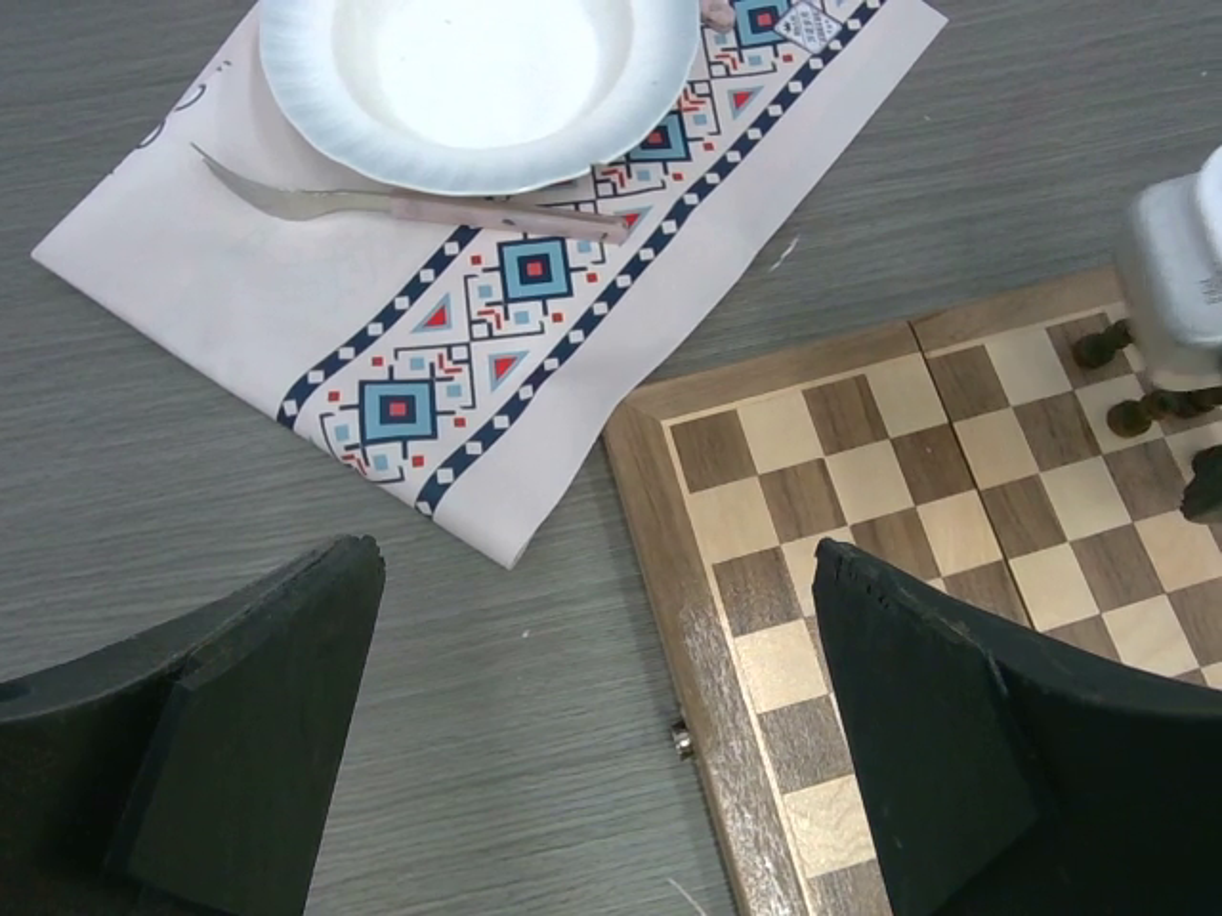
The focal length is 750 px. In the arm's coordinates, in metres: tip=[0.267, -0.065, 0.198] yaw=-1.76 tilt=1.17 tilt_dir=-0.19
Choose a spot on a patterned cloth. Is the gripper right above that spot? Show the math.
Patterned cloth: pixel (461, 361)
Spot straight below the gripper: (603, 627)
Error right in the image ≈ -0.065 m
Error up in the image ≈ 0.120 m
Image right, in the arm's axes = (cos(yaw), sin(yaw)) = (cos(-1.76), sin(-1.76)) = (-0.188, -0.982)
Image up, in the arm's axes = (-sin(yaw), cos(yaw)) = (0.982, -0.188)
Move = error right × image right + error up × image up = -0.065 × (-0.188, -0.982) + 0.120 × (0.982, -0.188) = (0.130, 0.041) m
Goal = tip + move = (0.267, -0.065) + (0.130, 0.041) = (0.397, -0.024) m
Distance to move = √(0.130² + 0.041²) = 0.136 m
Lined up (within 0.02 m)? 0.136 ≥ 0.02, so no
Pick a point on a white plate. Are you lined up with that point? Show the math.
White plate: pixel (443, 96)
Spot straight below the gripper: (603, 627)
Error right in the image ≈ -0.079 m
Error up in the image ≈ 0.256 m
Image right, in the arm's axes = (cos(yaw), sin(yaw)) = (cos(-1.76), sin(-1.76)) = (-0.188, -0.982)
Image up, in the arm's axes = (-sin(yaw), cos(yaw)) = (0.982, -0.188)
Move = error right × image right + error up × image up = -0.079 × (-0.188, -0.982) + 0.256 × (0.982, -0.188) = (0.266, 0.029) m
Goal = tip + move = (0.267, -0.065) + (0.266, 0.029) = (0.533, -0.036) m
Distance to move = √(0.266² + 0.029²) = 0.268 m
Lined up (within 0.02 m)? 0.268 ≥ 0.02, so no
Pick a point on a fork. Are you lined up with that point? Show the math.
Fork: pixel (277, 201)
Spot straight below the gripper: (603, 627)
Error right in the image ≈ -0.157 m
Error up in the image ≈ 0.201 m
Image right, in the arm's axes = (cos(yaw), sin(yaw)) = (cos(-1.76), sin(-1.76)) = (-0.188, -0.982)
Image up, in the arm's axes = (-sin(yaw), cos(yaw)) = (0.982, -0.188)
Move = error right × image right + error up × image up = -0.157 × (-0.188, -0.982) + 0.201 × (0.982, -0.188) = (0.227, 0.116) m
Goal = tip + move = (0.267, -0.065) + (0.227, 0.116) = (0.494, 0.051) m
Distance to move = √(0.227² + 0.116²) = 0.255 m
Lined up (within 0.02 m)? 0.255 ≥ 0.02, so no
